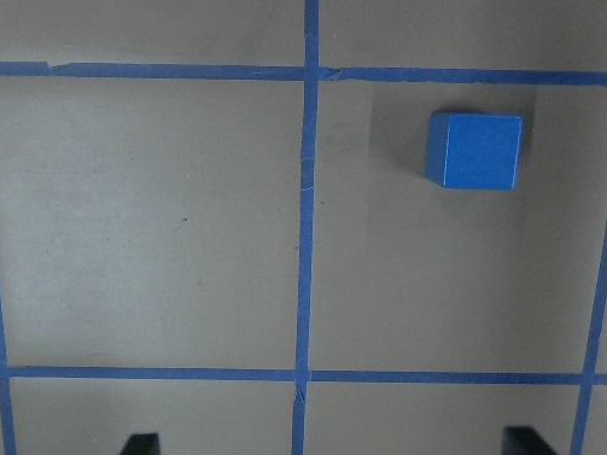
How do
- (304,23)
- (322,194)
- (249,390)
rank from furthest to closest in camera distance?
(249,390) > (322,194) > (304,23)

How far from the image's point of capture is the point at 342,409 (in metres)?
0.470

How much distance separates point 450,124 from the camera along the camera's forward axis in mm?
375

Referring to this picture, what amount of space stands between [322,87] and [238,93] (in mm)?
62

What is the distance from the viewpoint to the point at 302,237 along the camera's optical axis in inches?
17.25

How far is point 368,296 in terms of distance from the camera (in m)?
0.450

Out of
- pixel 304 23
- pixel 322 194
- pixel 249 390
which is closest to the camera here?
pixel 304 23

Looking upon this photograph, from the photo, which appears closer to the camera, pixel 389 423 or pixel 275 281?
pixel 275 281

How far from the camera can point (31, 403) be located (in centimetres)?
45.9

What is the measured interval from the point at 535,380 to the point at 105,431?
14.32 inches

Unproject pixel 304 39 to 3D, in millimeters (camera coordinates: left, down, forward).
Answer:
(-1, -136, 408)

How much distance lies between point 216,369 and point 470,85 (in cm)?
29.8

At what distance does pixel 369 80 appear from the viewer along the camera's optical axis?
1.364 feet

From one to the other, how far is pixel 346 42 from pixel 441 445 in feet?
1.114

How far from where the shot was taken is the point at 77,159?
0.420 metres

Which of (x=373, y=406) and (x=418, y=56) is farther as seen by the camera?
(x=373, y=406)

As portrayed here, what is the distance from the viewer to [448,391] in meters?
0.470

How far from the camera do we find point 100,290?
44.1cm

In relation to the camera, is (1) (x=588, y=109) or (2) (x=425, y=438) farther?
(2) (x=425, y=438)

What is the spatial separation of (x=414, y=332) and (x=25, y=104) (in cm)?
34.7

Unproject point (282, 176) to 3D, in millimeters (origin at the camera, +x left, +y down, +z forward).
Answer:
(16, -39, 428)

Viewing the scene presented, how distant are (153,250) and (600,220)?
0.349 metres

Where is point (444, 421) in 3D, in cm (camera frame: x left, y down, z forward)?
(-12.0, 16.5, 47.6)
